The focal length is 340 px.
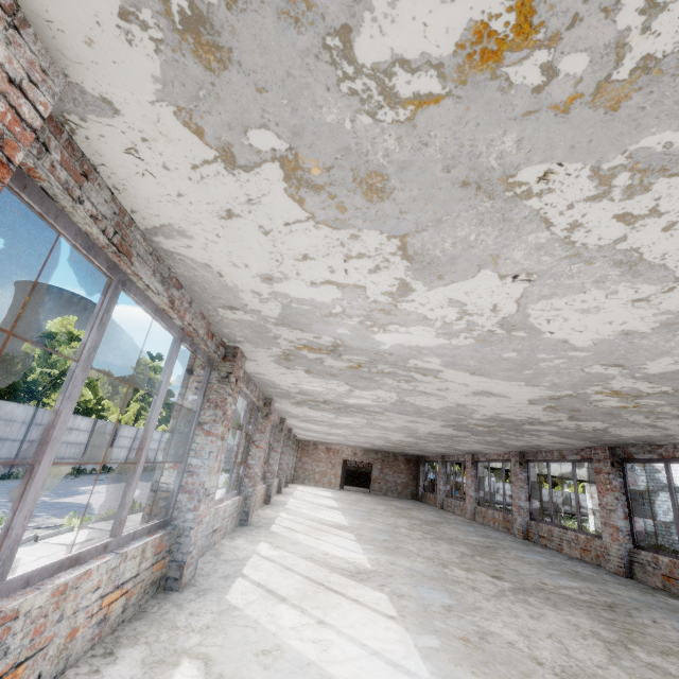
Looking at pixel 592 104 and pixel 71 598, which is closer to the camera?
pixel 592 104

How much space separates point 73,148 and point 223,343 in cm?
336

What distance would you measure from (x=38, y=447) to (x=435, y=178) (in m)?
2.93

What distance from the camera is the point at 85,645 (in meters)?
2.73

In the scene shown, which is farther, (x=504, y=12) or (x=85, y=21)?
(x=85, y=21)

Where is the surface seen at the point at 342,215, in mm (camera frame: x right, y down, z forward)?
(17, -801, 2201)

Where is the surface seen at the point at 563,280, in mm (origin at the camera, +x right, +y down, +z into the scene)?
(1681, -441, 2543)

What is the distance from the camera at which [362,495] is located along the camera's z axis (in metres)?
22.8

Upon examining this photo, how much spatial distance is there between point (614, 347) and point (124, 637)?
547 cm

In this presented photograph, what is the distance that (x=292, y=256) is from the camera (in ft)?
8.91

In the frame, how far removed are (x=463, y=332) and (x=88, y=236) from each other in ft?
11.1

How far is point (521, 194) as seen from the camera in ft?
6.09

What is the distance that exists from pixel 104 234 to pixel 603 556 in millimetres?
13380

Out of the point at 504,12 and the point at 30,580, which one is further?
the point at 30,580

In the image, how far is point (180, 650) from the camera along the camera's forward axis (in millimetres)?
2984

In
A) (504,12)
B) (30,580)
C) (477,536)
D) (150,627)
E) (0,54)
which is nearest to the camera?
(504,12)

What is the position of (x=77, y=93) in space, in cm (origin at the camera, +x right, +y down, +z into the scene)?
(-127, -119, 164)

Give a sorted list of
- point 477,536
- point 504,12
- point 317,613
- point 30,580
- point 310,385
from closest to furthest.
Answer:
point 504,12 < point 30,580 < point 317,613 < point 310,385 < point 477,536

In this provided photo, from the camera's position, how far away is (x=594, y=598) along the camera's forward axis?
636cm

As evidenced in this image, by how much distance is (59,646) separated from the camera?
2.42m

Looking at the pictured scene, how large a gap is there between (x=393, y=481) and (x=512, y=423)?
20138 millimetres

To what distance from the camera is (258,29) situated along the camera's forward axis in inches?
51.0

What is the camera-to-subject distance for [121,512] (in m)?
3.22
